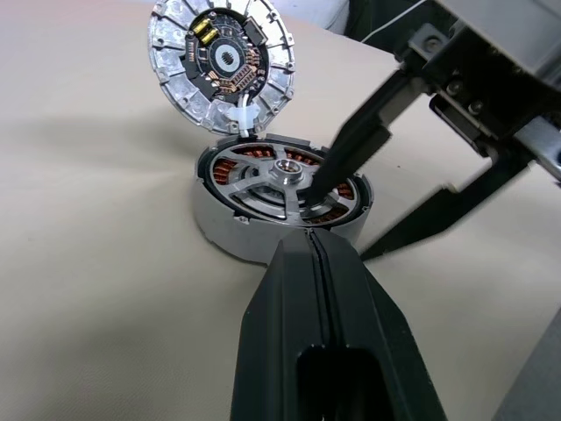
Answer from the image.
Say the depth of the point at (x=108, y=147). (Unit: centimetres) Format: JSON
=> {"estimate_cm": 21.0}
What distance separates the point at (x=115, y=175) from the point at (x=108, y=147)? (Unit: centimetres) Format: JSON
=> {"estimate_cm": 3.2}
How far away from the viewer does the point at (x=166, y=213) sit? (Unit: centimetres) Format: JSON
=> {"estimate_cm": 17.4}
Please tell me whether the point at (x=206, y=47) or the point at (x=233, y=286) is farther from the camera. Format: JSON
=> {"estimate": "point at (x=206, y=47)"}
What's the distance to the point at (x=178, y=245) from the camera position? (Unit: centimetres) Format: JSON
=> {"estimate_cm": 15.9}
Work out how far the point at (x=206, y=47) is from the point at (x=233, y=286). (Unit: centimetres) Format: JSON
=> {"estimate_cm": 13.6}
